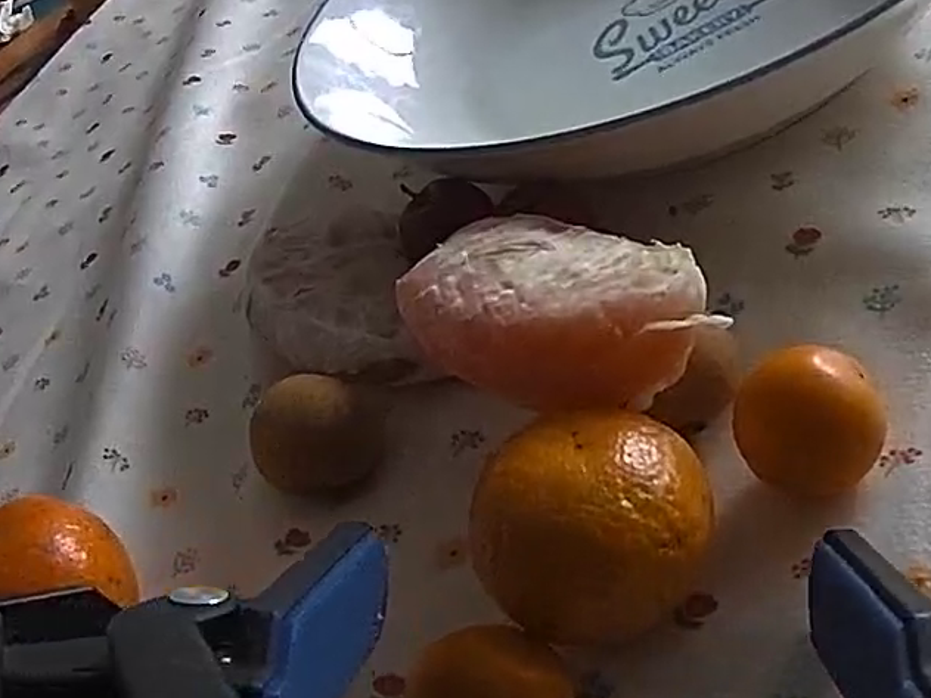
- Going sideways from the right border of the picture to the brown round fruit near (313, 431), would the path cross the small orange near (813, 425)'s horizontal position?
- Yes.
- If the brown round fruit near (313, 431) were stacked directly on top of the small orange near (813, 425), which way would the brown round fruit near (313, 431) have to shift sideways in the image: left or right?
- Right.
